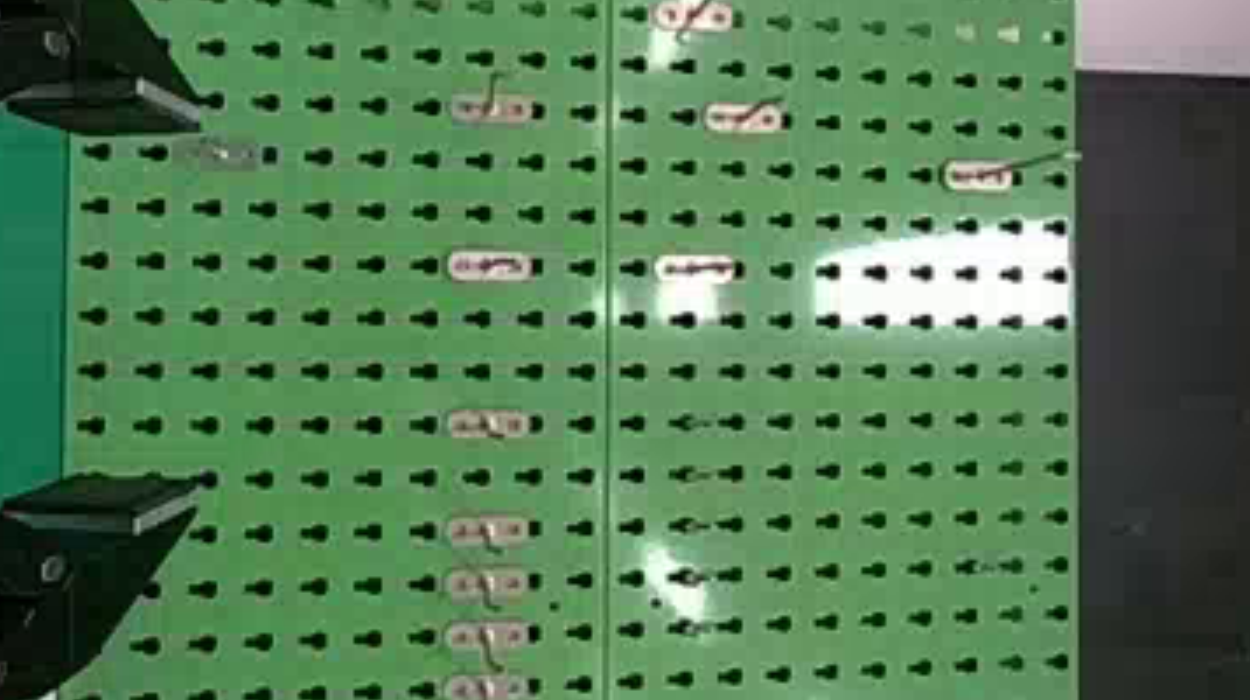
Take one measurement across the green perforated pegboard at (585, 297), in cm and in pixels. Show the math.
Physical size ≈ 96.7 cm
Edges: (71, 297), (1069, 297)
Size in pixels = 1069 - 71 = 998 px
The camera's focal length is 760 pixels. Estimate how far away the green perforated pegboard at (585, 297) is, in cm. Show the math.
Distance = focal length · physical size / size in pixels = 760 · 96.7 / 998 = 73.6 cm
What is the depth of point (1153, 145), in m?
1.544
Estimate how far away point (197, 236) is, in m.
0.682
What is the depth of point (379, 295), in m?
0.697
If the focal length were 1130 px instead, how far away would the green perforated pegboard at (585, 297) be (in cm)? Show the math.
Distance = focal length · physical size / size in pixels = 1130 · 96.7 / 998 = 109.5 cm
